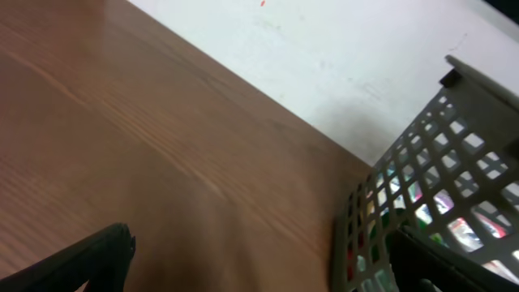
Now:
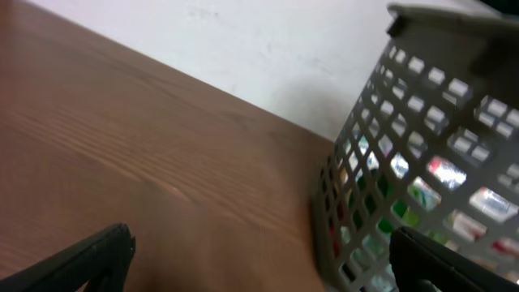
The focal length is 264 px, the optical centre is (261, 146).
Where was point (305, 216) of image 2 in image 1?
[326, 234]
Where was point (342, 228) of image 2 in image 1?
[359, 256]
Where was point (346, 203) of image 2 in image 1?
[368, 233]
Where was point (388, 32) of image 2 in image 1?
[441, 81]
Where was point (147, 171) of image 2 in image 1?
[196, 167]
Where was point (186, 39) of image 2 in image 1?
[246, 46]
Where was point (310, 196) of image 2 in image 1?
[335, 216]
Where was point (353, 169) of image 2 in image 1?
[380, 204]
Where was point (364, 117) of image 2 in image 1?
[402, 156]
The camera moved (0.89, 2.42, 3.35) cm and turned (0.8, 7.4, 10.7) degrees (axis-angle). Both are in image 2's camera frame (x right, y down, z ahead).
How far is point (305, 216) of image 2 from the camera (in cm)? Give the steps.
Same point in image 1: (326, 234)
Lens distortion: small
Without the rotation = (326, 234) rotated by (-0.8, -7.4, -10.7) degrees = (306, 225)
Disparity in y = 225 - 216 = 9 px, too small to triangulate
Depth by eye ≈ 38.1 cm
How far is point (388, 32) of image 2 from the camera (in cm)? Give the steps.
Same point in image 1: (441, 81)
Lens distortion: small
Without the rotation = (441, 81) rotated by (-0.8, -7.4, -10.7) degrees = (381, 62)
Disparity in y = 62 - 32 = 30 px
Pixels from centre = 62 - 146 = -84 px
Depth = (focal length × move down - pixels from centre × move ahead) / disparity = (264 × 2.42 - (-84) × 3.35) / 30 = (638.88 - (-281.4)) / 30 = 920.28 / 30 = 30.7 cm
